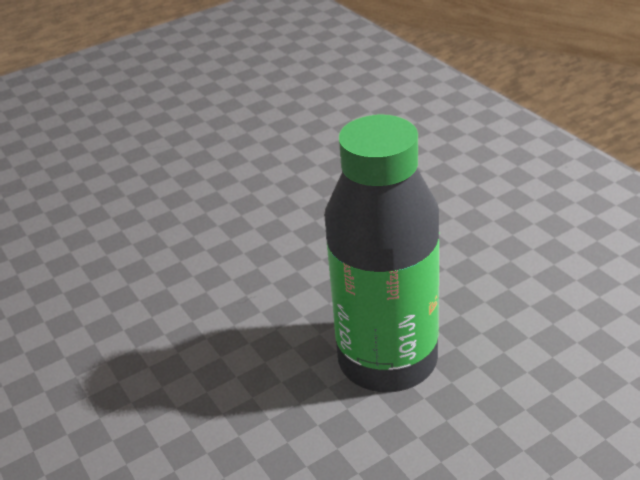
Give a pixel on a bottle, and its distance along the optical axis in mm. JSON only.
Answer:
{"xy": [383, 257], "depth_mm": 338}

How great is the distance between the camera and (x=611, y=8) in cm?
237.9

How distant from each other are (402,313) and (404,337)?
0.047 feet

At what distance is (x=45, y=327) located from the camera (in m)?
0.44

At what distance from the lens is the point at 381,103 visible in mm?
584

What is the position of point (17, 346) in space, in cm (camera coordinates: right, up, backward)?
(-14.9, -5.3, -42.9)

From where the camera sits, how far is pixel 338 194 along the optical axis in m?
0.34

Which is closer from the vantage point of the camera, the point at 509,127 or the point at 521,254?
the point at 521,254

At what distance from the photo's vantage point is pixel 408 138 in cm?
32.7

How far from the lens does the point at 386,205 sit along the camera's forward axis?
1.085 ft

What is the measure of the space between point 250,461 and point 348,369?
0.06 metres

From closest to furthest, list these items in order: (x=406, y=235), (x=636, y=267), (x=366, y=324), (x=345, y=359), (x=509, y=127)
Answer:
(x=406, y=235) < (x=366, y=324) < (x=345, y=359) < (x=636, y=267) < (x=509, y=127)

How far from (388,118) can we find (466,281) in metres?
0.13

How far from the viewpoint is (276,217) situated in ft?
1.62

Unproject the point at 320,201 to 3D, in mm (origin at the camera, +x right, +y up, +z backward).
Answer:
(0, 22, -503)

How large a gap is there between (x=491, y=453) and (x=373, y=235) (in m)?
0.10

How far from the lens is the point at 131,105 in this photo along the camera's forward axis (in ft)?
2.00

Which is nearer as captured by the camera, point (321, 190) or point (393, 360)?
point (393, 360)
